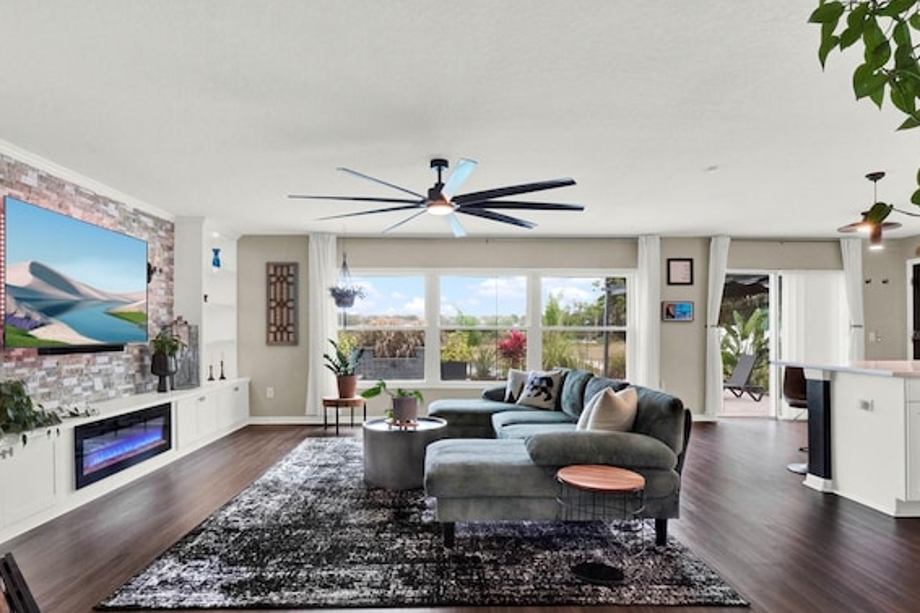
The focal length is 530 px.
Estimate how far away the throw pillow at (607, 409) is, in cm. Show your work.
Edge pixels: (580, 417), (636, 416)
Actual span ≈ 35.4 cm
Span in the image = √((636 − 580)² + (417 − 416)²) = 56 px
Depth = focal length × actual span / span in the image = 530 × 35.4 / 56 = 335.0 cm
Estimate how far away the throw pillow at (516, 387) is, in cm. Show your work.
Edge pixels: (518, 369), (511, 402)
Actual span ≈ 35.8 cm
Span in the image = √((518 − 511)² + (402 − 369)²) = 34 px
Depth = focal length × actual span / span in the image = 530 × 35.8 / 34 = 558.1 cm
